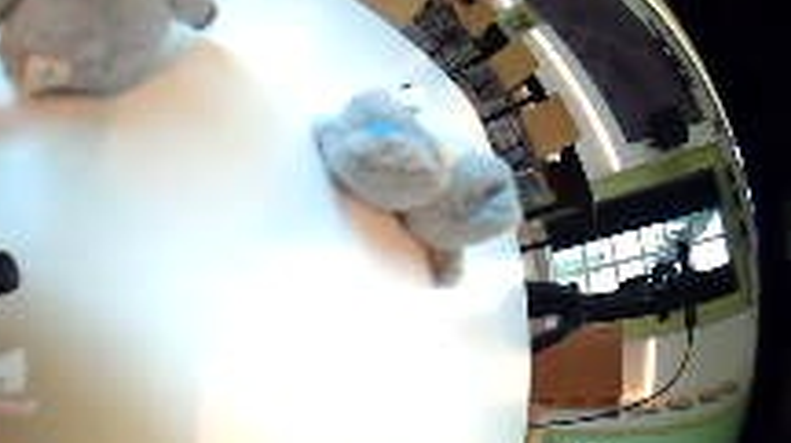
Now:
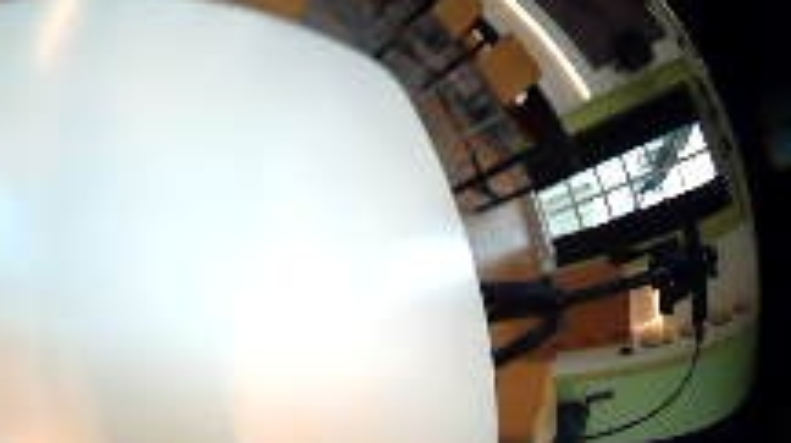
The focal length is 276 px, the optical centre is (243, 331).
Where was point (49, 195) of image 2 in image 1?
[337, 99]
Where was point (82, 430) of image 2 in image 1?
[361, 247]
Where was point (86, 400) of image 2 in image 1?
[365, 228]
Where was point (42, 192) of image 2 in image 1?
[332, 94]
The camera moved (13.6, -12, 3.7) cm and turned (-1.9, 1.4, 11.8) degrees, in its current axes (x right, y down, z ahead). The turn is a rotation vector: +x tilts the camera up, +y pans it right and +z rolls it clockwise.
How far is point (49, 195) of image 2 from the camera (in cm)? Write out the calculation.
In image 1: (337, 99)
Lens distortion: too large to triangulate
Depth by eye ≈ 12.2 cm
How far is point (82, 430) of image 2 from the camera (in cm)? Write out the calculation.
In image 1: (361, 247)
Lens distortion: too large to triangulate
Depth by eye ≈ 12.1 cm
